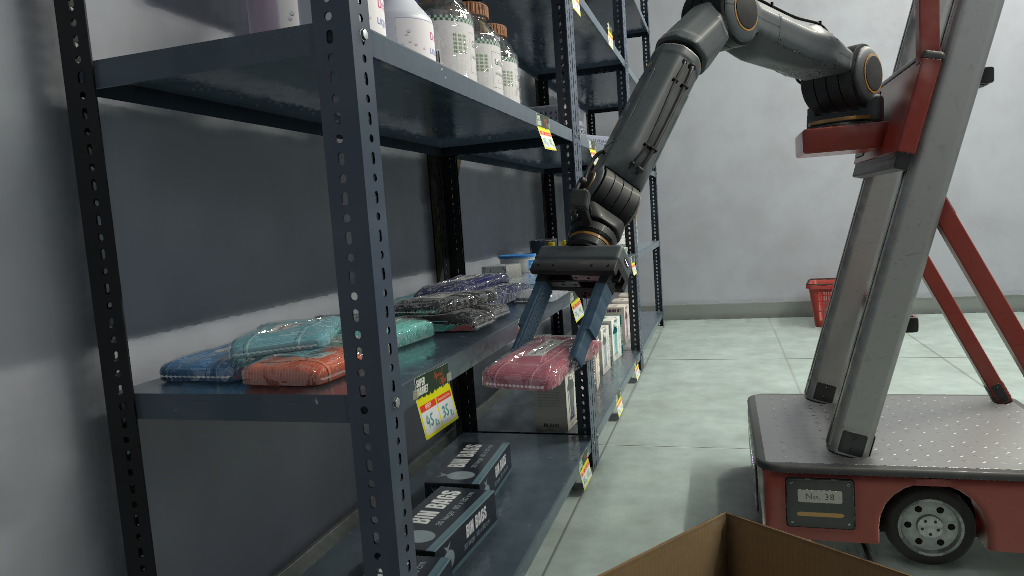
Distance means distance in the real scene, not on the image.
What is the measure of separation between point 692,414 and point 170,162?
180.7cm

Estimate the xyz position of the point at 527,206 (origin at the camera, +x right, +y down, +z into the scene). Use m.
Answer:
(0.065, -0.341, 2.920)

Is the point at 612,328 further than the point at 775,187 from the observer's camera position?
No

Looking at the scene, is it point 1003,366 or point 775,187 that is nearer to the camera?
point 1003,366

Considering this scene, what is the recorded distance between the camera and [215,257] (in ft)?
3.669

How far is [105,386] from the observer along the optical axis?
0.864 meters

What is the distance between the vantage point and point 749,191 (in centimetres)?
411.4

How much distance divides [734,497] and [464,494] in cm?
68.3

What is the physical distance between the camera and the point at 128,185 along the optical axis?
3.148ft

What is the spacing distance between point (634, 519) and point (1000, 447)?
0.729 meters

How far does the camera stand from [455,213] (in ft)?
6.359

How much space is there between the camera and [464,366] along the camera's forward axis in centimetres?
99.3

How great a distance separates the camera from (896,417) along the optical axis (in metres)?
1.550

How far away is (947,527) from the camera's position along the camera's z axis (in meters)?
1.274

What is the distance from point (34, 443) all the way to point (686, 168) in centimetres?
385.5

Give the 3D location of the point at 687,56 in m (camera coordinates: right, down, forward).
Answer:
(0.273, -0.360, 1.085)

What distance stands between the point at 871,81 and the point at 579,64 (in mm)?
1605

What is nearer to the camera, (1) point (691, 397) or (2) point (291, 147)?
(2) point (291, 147)

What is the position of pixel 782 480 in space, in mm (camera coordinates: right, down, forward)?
(512, 365, 1322)

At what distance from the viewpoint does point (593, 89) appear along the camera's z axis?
344.5 centimetres

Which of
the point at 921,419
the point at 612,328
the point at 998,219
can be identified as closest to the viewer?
the point at 921,419

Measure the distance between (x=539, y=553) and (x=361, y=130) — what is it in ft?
3.368

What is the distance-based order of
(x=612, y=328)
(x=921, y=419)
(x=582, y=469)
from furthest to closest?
1. (x=612, y=328)
2. (x=582, y=469)
3. (x=921, y=419)
